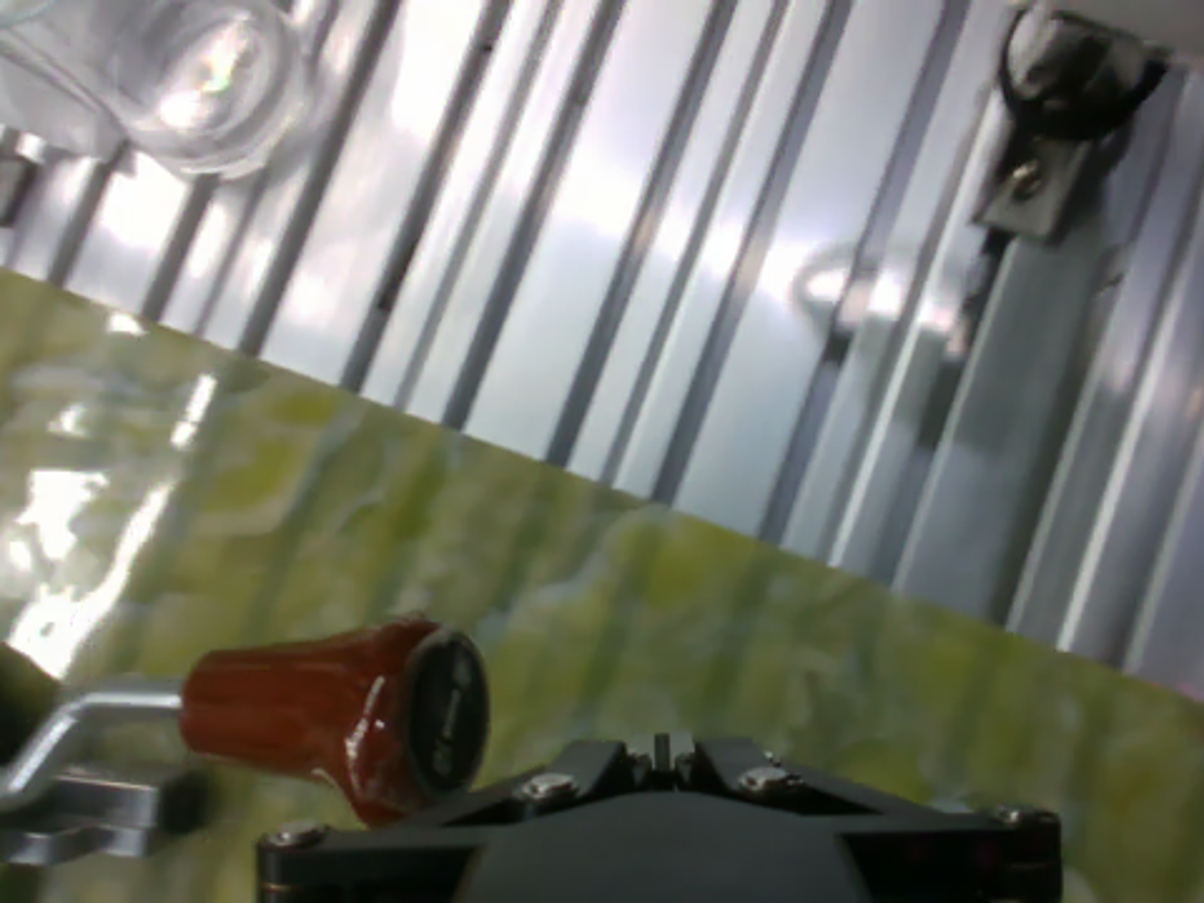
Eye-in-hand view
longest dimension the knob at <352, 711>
Probably 0.070 m.
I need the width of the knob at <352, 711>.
Roughly 0.039 m.
